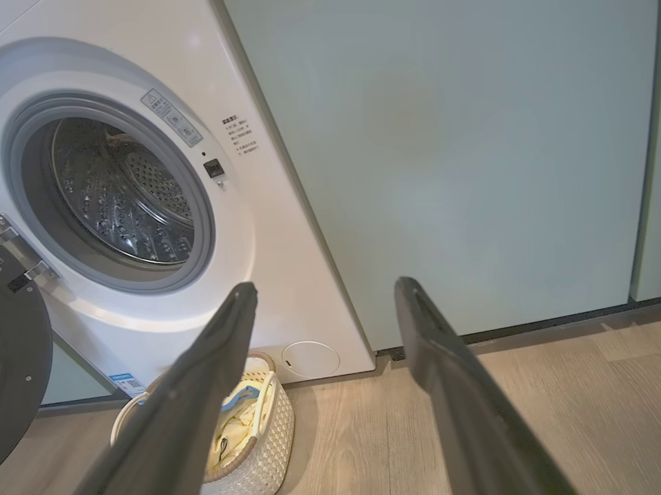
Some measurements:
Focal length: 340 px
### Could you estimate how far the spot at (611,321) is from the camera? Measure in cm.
It's about 59.5 cm away.

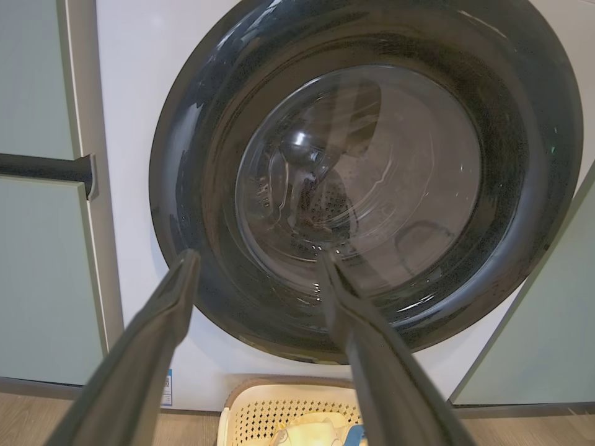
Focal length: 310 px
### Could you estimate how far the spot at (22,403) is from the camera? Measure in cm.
It's about 52.1 cm away.

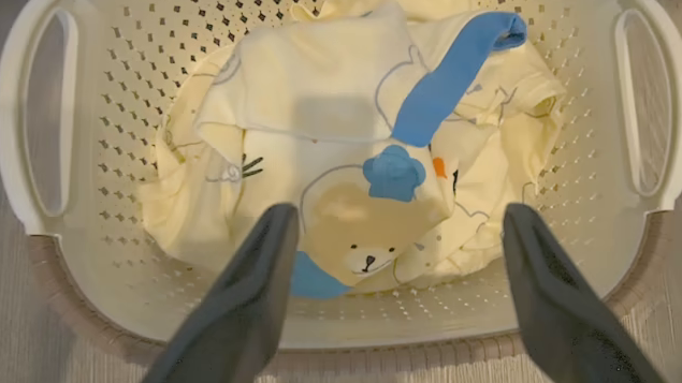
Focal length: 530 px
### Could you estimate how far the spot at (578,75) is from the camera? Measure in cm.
It's about 29.0 cm away.

